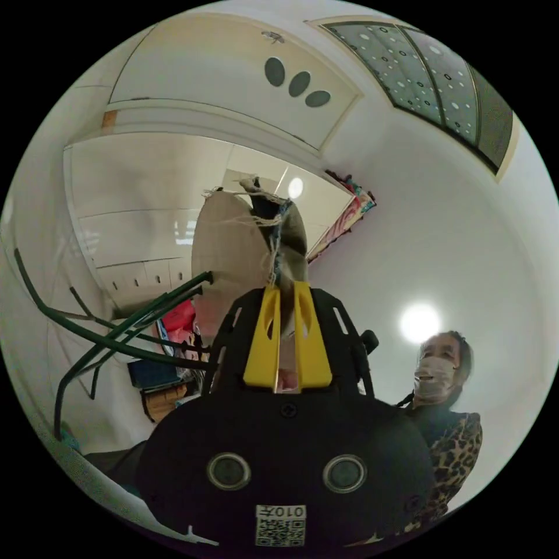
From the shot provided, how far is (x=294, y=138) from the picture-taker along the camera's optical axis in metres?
1.349

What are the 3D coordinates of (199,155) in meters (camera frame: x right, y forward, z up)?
(-0.448, 0.655, 0.704)

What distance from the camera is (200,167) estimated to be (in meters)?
0.719

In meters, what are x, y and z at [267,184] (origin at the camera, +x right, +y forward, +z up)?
(-0.102, 1.045, 0.719)

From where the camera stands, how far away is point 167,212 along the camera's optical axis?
2.729ft

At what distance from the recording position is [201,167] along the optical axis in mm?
719

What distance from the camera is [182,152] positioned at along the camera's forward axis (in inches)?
23.09

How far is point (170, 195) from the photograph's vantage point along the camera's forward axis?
75.6 centimetres

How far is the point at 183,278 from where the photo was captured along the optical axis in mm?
1401

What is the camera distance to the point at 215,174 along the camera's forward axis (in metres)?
0.804

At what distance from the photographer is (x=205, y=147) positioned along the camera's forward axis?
63.1 cm
